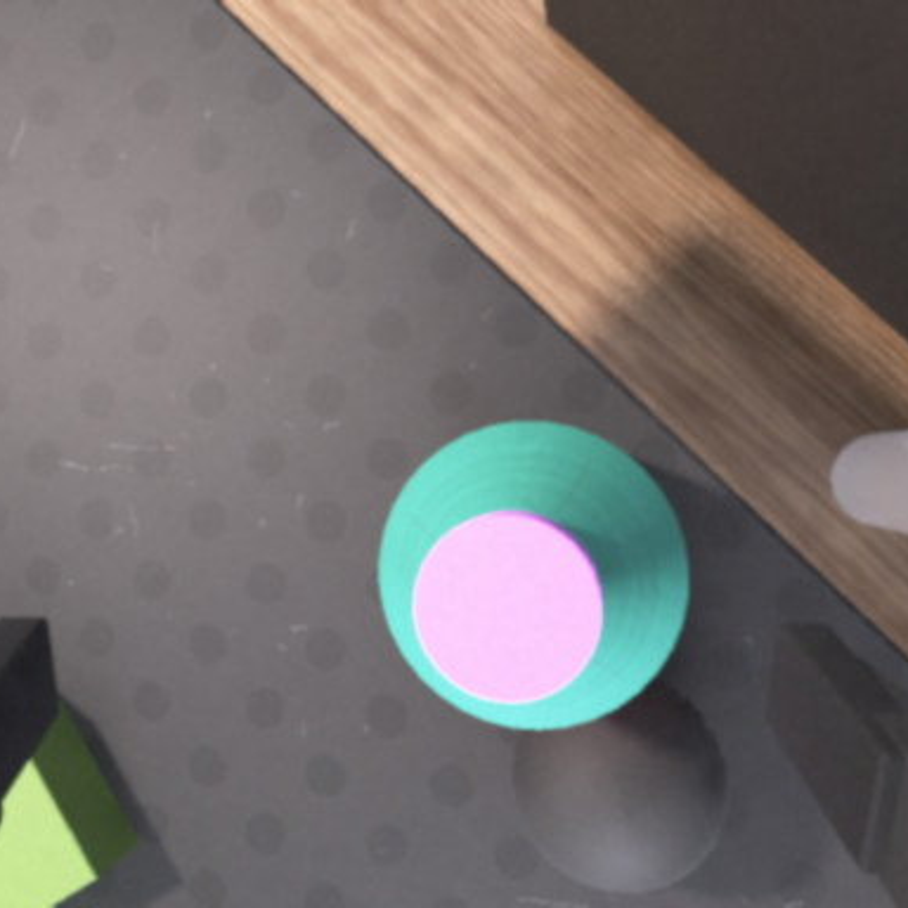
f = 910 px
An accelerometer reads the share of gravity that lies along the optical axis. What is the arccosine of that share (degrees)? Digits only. 9
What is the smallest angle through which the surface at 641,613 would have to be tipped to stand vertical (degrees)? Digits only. 33
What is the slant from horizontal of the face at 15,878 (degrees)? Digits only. 0
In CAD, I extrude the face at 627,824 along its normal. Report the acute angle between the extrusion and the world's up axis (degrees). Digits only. 7
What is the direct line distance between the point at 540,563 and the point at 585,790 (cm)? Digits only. 11
